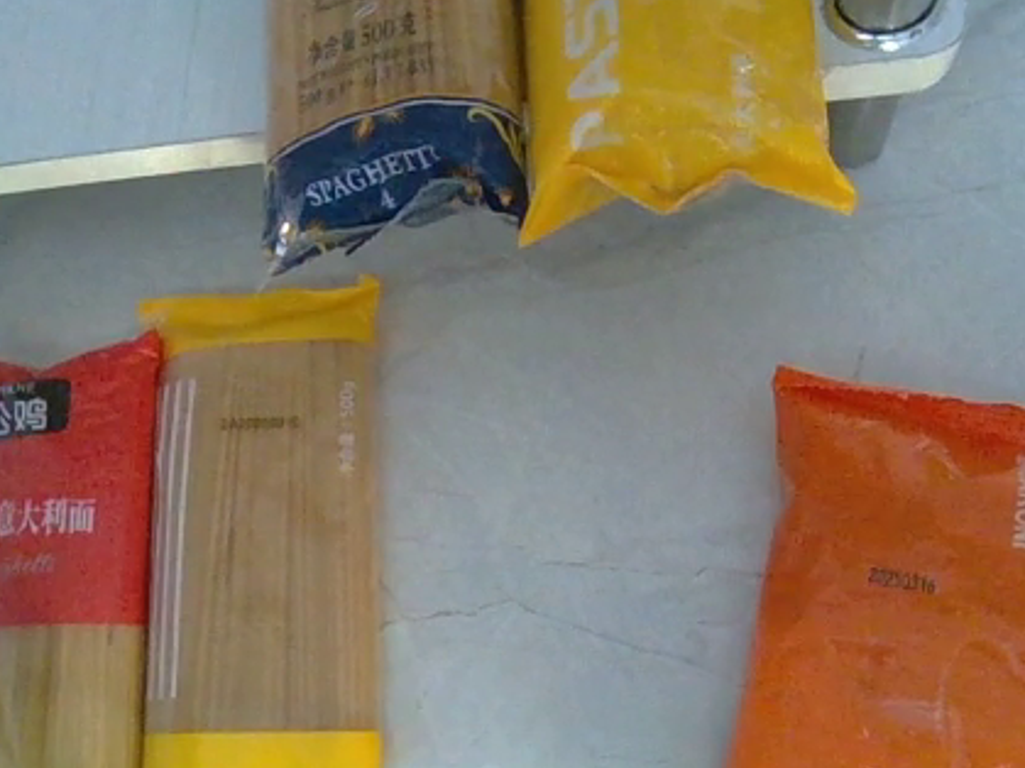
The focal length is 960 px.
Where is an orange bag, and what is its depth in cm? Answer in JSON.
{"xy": [994, 610], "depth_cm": 23.0}
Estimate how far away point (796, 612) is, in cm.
25.9
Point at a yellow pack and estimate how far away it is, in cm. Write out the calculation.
Pixel: (669, 13)
Endpoints: (529, 73), (818, 73)
Apparent span = 818 - 529 = 289 px
Physical span: about 7.2 cm
Distance from the camera = focal length * physical span / apparent span = 960 * 7.2 / 289 = 23.9 cm
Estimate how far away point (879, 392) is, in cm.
26.9
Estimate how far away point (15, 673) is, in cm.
30.7
